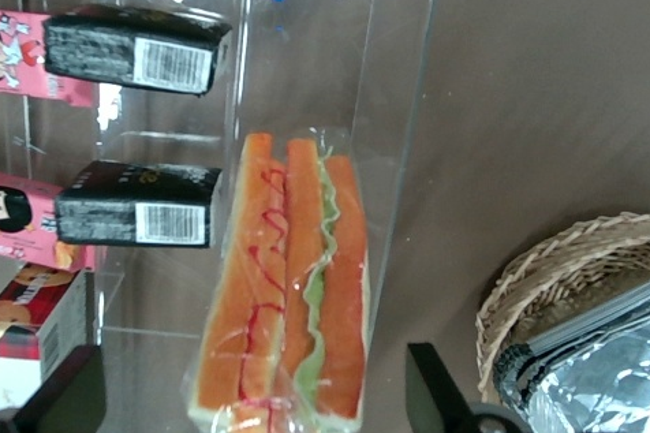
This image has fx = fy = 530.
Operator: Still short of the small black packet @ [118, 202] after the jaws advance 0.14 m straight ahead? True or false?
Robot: false
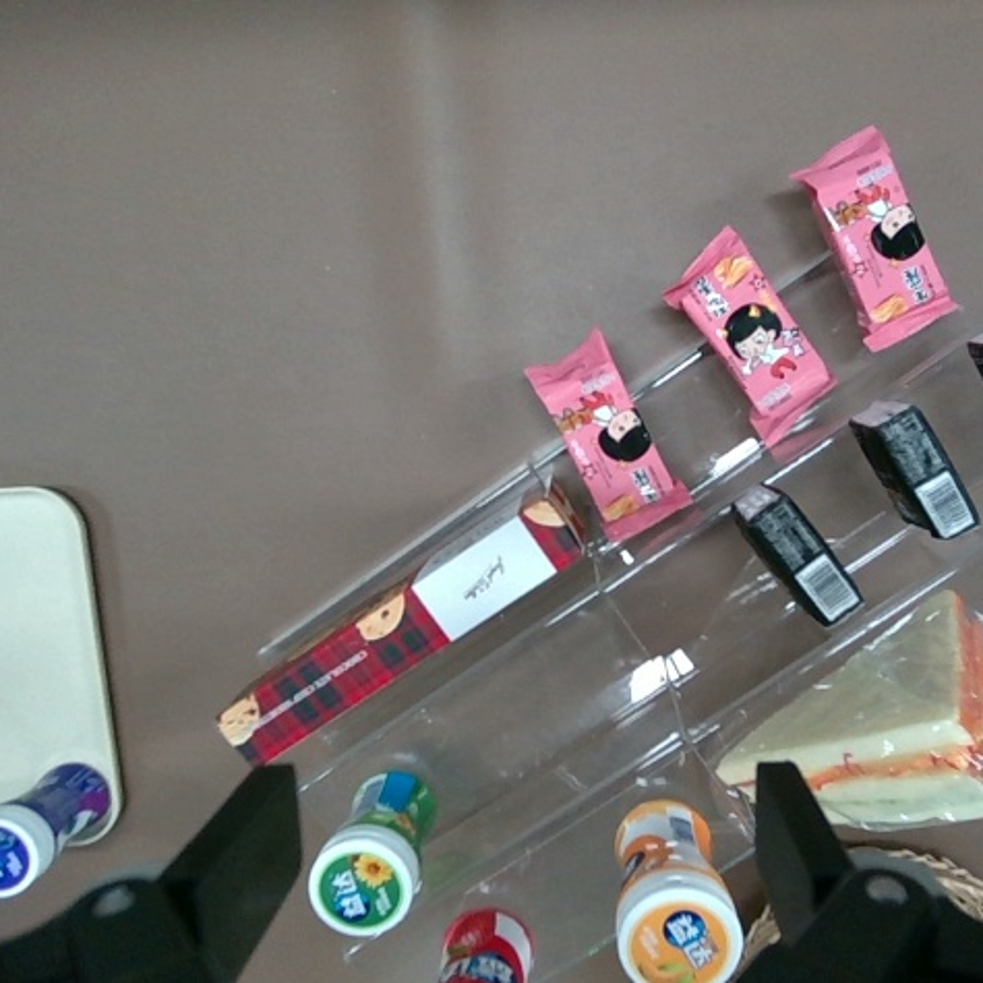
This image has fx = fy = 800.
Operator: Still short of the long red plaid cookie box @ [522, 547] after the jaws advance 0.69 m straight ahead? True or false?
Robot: false
